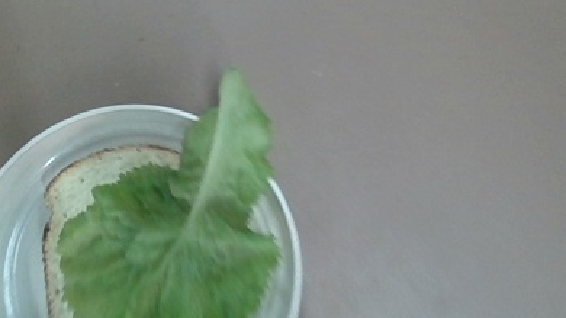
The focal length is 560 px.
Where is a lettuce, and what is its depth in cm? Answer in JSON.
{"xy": [166, 269], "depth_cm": 32.3}
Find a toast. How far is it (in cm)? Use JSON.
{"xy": [68, 193], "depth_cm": 34.6}
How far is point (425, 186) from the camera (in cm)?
36.2
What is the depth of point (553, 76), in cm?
37.5
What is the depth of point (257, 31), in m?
0.382
